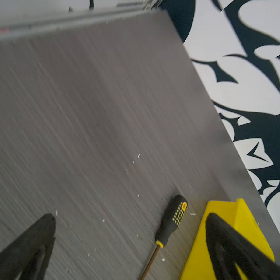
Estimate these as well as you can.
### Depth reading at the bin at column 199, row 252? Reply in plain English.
The bin at column 199, row 252 is at a depth of 0.329 m.

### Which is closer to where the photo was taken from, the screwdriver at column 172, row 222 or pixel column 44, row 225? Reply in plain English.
Checking the screwdriver at column 172, row 222 against pixel column 44, row 225, the one with less depth is pixel column 44, row 225.

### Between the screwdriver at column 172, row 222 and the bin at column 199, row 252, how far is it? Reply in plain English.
Straight-line distance, the bin at column 199, row 252 to the screwdriver at column 172, row 222: 0.098 m.

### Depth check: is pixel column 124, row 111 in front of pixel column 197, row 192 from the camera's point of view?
yes

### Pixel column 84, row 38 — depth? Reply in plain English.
Pixel column 84, row 38 is at a depth of 0.296 m.

